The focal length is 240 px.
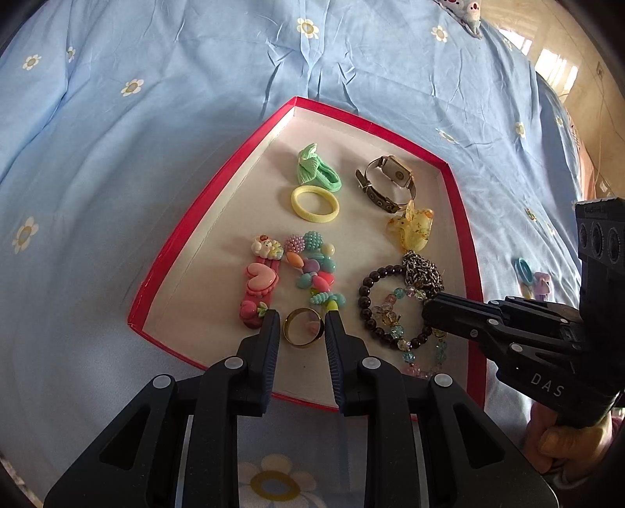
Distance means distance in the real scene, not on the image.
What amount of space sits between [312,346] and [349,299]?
0.040 m

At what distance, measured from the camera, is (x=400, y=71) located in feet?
1.131

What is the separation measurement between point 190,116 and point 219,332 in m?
0.279

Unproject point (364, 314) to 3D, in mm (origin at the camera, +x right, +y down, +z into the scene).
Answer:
(39, 35, 141)

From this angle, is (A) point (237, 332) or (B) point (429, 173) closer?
(A) point (237, 332)

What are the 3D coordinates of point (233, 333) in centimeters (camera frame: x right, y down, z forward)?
(-3.6, 4.1, 12.1)

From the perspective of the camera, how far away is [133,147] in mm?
202

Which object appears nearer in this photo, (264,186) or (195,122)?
(264,186)

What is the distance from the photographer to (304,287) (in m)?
0.142

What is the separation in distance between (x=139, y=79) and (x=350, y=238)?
1.496ft

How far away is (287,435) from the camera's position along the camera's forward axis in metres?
0.099

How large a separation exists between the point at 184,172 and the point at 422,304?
8.64 inches

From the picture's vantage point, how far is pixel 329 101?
0.320m

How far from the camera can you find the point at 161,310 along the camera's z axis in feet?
0.373

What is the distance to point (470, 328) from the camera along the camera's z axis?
10.9 centimetres

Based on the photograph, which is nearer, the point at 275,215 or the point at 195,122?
the point at 275,215

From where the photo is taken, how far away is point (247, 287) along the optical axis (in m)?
0.130

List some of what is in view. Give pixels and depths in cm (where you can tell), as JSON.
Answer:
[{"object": "blue flowered bedsheet", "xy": [117, 137], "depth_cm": 20.4}, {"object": "shallow red-rimmed cardboard box", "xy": [188, 227], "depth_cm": 12.6}, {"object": "plain gold metal ring", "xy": [302, 327]}]
